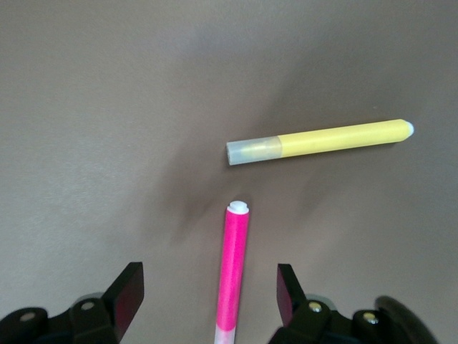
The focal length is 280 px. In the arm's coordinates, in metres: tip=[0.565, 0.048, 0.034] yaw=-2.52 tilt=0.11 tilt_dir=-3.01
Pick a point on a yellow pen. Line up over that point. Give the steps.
Yellow pen: at (320, 141)
Where the gripper would land: (209, 245)
Error right in the image ≈ 0.078 m
Error up in the image ≈ 0.076 m
Image right, in the arm's axes = (cos(yaw), sin(yaw)) = (cos(-2.52), sin(-2.52)) = (-0.813, -0.582)
Image up, in the arm's axes = (-sin(yaw), cos(yaw)) = (0.582, -0.813)
Move = error right × image right + error up × image up = 0.078 × (-0.813, -0.582) + 0.076 × (0.582, -0.813) = (-0.019, -0.107) m
New position = tip + move = (0.565, 0.048) + (-0.019, -0.107) = (0.546, -0.059) m
Length of the move = √((-0.019)² + (-0.107)²) = 0.109 m
Lined up already (within 0.02 m)? 0.109 ≥ 0.02, so no
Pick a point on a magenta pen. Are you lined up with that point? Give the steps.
Magenta pen: at (233, 275)
Where the gripper would land: (209, 245)
Error right in the image ≈ 0.017 m
Error up in the image ≈ -0.022 m
Image right, in the arm's axes = (cos(yaw), sin(yaw)) = (cos(-2.52), sin(-2.52)) = (-0.813, -0.582)
Image up, in the arm's axes = (-sin(yaw), cos(yaw)) = (0.582, -0.813)
Move = error right × image right + error up × image up = 0.017 × (-0.813, -0.582) + (-0.022) × (0.582, -0.813) = (-0.027, 0.008) m
New position = tip + move = (0.565, 0.048) + (-0.027, 0.008) = (0.538, 0.056) m
Length of the move = √((-0.027)² + 0.008²) = 0.028 m
Lined up (within 0.02 m)? 0.028 ≥ 0.02, so no
